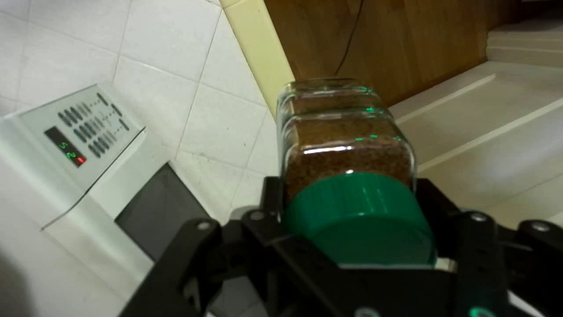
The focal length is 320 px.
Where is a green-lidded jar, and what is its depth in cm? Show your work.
Pixel: (349, 162)
Opposite edges: (281, 176), (415, 169)
Apparent size = sqrt((415 - 281)^2 + (176 - 169)^2) = 134 px
Physical size: about 6.2 cm
Distance = focal length * physical size / apparent size = 320 * 6.2 / 134 = 14.8 cm
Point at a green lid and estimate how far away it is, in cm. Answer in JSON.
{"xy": [354, 211], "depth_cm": 12.8}
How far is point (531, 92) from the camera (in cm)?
118.4
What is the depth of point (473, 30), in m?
1.399
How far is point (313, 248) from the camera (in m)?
0.094
